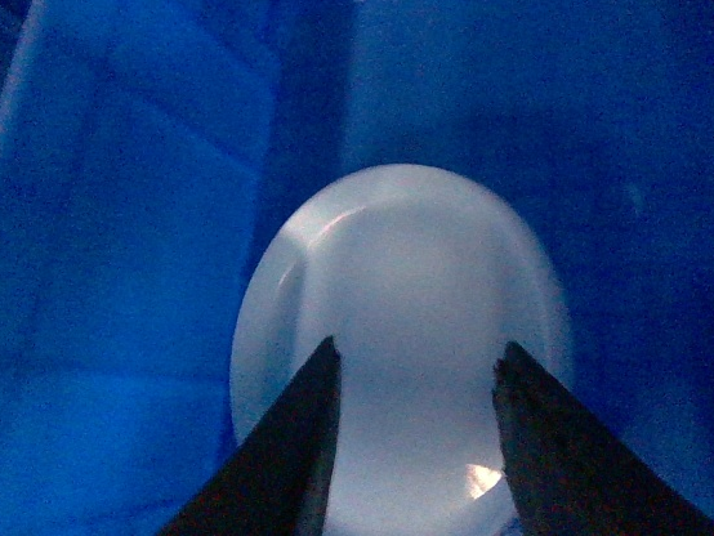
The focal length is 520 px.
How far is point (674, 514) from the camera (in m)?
0.06
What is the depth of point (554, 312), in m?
0.23
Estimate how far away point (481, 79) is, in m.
0.30
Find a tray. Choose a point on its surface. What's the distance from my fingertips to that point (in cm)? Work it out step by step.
Where the fingertips would meet: at (416, 354), depth: about 10.1 cm
Tray: at (400, 264), depth: about 28.2 cm
Forward = object depth - fingertip depth = 28.2 - 10.1 = 18.1 cm
Right of the fingertips: about 0.7 cm
Down from the fingertips: about -0.8 cm
Total distance = sqrt(forward^2 + right^2 + down^2) = sqrt(18.1^2 + 0.7^2 + (-0.8)^2) = 18.1 cm
